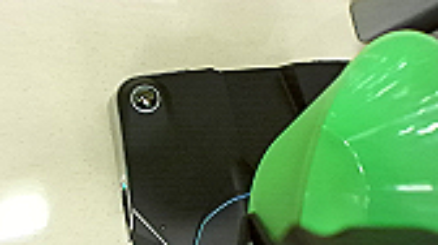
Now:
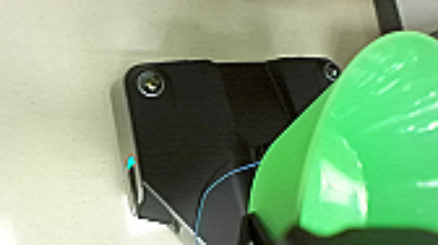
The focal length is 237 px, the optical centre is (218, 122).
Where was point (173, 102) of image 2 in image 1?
[170, 118]
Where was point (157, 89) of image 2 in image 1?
[152, 105]
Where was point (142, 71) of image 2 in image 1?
[137, 84]
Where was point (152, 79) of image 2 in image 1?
[147, 93]
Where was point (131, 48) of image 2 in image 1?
[136, 57]
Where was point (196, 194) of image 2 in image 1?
[194, 223]
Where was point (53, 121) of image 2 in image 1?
[55, 135]
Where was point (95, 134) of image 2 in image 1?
[97, 148]
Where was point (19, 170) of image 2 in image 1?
[21, 187]
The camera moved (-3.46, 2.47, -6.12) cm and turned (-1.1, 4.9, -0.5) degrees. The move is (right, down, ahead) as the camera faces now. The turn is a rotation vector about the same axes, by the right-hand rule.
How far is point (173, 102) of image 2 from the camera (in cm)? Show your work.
Same point in image 1: (170, 118)
Lens distortion: small
Corrected for the turn = (170, 118) rotated by (1.1, -4.9, 0.5) degrees = (149, 113)
Shift in x = 149 - 173 = -24 px
Pixels from centre = 149 - 218 = -69 px
Depth = (focal length · move right - pixels from centre · move ahead) / shift = (237 · (-3.46) - (-69) · (-6.12)) / (-24) = (-820.02 - 422.28) / (-24) = -1242.3 / (-24) = 51.8 cm
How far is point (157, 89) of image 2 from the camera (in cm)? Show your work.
Same point in image 1: (152, 105)
Lens distortion: small
Corrected for the turn = (152, 105) rotated by (1.1, -4.9, 0.5) degrees = (130, 99)
Shift in x = 130 - 157 = -27 px
Pixels from centre = 130 - 218 = -88 px
Depth = (focal length · move right - pixels from centre · move ahead) / shift = (237 · (-3.46) - (-88) · (-6.12)) / (-27) = (-820.02 - 538.56) / (-27) = -1358.58 / (-27) = 50.3 cm
